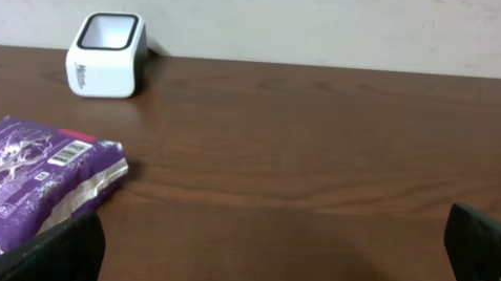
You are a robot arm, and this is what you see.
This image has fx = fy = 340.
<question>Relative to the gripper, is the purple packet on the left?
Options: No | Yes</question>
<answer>Yes</answer>
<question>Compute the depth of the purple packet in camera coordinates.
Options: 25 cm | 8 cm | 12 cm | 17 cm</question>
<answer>25 cm</answer>
